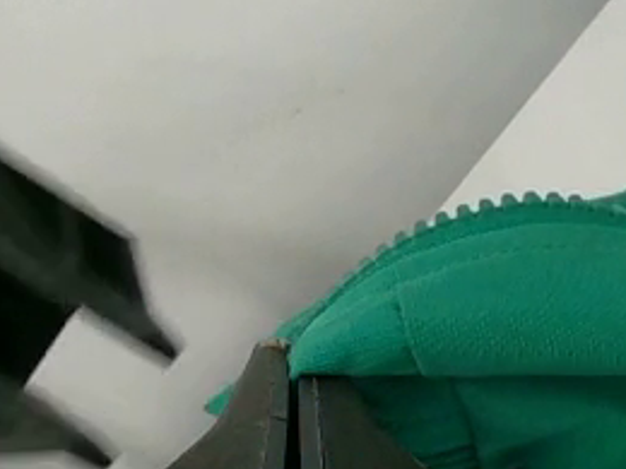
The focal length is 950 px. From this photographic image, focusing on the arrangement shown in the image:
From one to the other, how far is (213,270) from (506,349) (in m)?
0.793

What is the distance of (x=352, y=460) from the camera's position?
0.316 feet

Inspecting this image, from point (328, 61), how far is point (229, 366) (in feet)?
1.108

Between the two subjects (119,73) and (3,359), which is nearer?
(3,359)

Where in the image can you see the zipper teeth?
[538, 205]

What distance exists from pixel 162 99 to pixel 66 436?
0.592 metres

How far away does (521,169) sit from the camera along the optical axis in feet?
2.276

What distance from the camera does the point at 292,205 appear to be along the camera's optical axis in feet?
2.890

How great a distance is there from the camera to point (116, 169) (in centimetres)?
85.2

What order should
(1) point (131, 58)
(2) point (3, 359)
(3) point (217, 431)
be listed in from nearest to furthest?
(3) point (217, 431) → (2) point (3, 359) → (1) point (131, 58)

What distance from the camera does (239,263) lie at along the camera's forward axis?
90.8 centimetres

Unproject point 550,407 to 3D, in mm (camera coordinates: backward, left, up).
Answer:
(-138, -34, -25)

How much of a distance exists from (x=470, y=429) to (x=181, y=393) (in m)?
0.887

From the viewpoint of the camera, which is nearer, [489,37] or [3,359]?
[3,359]

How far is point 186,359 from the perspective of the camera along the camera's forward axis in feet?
3.194

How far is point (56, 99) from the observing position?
813 millimetres

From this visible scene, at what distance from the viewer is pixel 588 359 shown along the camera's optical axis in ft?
0.427

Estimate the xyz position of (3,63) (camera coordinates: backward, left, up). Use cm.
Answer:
(-79.3, 26.0, 14.3)
